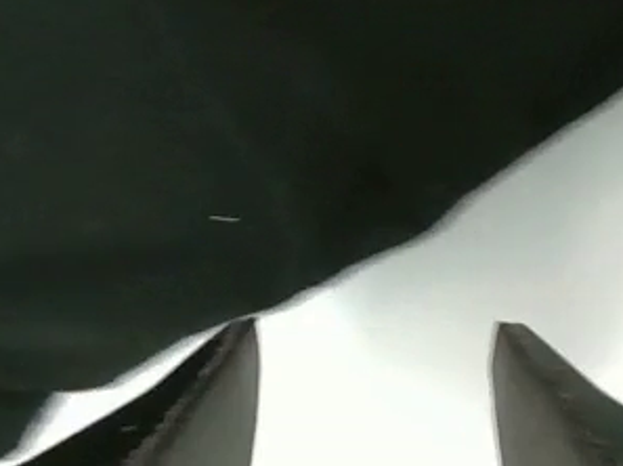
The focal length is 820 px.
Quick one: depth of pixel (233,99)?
18.5 cm or so.

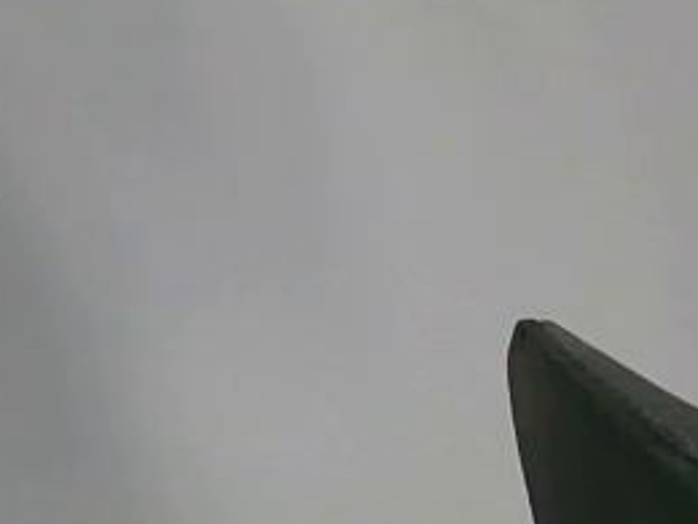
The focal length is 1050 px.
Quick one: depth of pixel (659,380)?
31.1 cm or so.

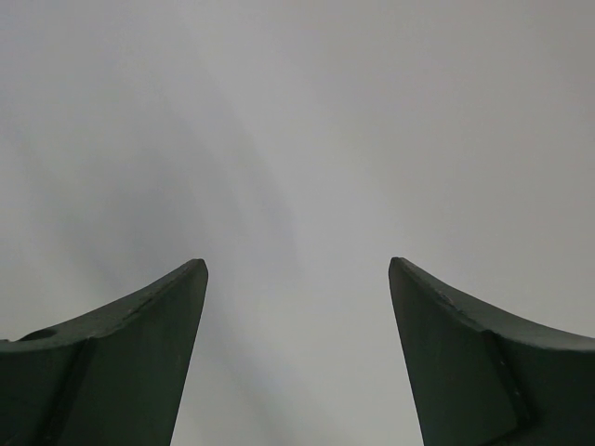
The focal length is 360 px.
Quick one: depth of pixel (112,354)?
7.7 cm or so.

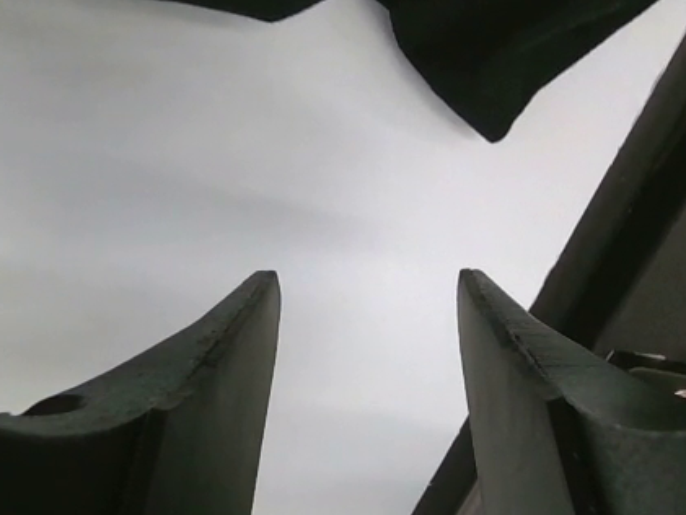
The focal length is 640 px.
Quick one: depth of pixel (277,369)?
25.6 cm or so.

